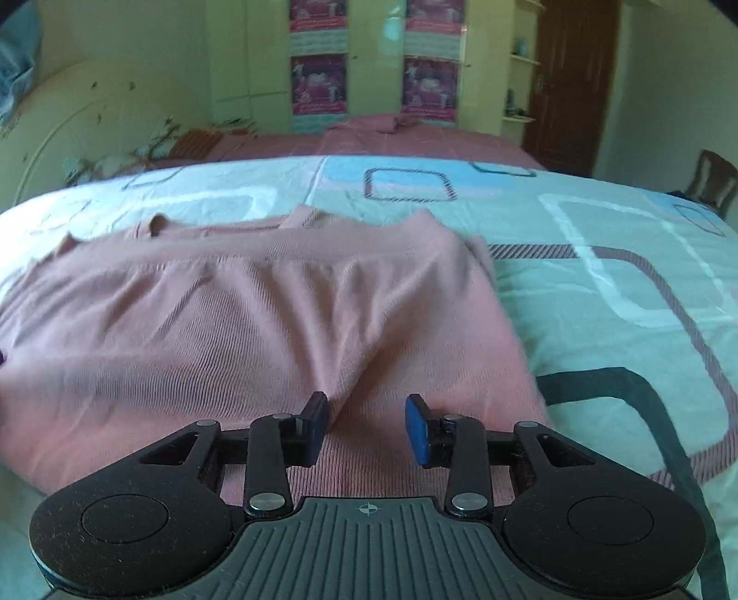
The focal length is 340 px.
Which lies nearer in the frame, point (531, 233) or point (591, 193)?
point (531, 233)

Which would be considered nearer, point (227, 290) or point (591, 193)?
point (227, 290)

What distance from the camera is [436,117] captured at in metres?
2.05

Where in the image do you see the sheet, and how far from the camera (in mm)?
[623,277], 267 mm

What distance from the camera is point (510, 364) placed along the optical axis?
18.0 centimetres

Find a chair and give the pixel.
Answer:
[713, 178]

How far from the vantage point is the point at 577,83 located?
2054 millimetres

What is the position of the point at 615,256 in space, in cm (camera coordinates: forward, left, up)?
(29.3, -26.1, 6.6)

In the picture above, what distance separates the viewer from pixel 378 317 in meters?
0.21

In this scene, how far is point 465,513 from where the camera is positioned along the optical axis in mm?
54

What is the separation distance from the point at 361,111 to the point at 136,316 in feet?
7.61

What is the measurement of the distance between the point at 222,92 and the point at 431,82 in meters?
1.46

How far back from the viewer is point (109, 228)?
338 mm

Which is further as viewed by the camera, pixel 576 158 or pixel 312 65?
pixel 576 158

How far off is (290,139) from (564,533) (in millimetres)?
1938

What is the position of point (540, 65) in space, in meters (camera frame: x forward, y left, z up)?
(2.004, -1.423, 2.094)

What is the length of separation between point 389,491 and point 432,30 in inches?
97.60

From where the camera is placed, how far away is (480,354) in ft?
0.62

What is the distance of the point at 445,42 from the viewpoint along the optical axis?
167.2cm
